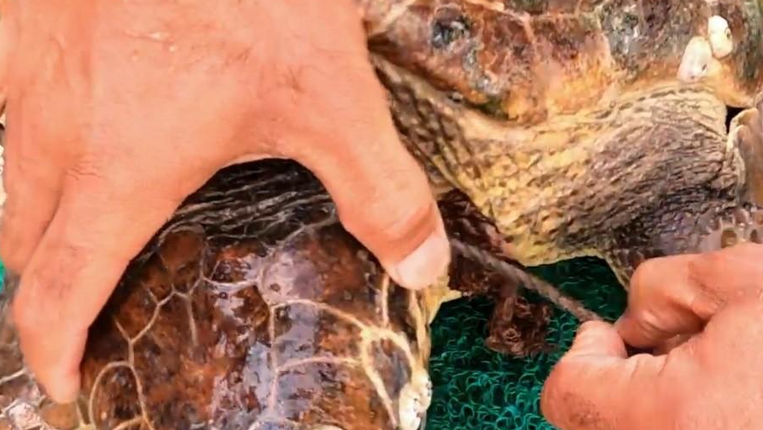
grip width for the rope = 0.5 centimeters
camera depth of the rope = 48.3 centimeters
